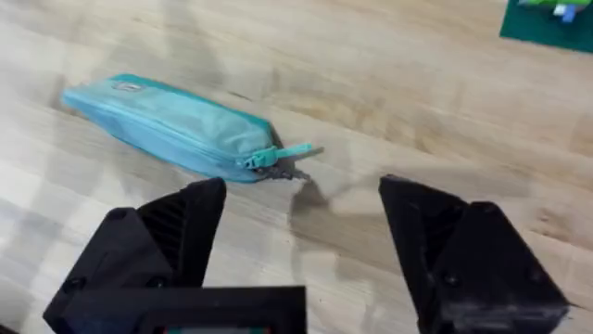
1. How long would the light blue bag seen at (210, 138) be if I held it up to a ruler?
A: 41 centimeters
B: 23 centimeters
B
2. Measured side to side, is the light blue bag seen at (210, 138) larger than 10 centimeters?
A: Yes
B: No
B
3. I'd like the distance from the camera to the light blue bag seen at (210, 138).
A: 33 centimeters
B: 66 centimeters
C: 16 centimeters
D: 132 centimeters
A
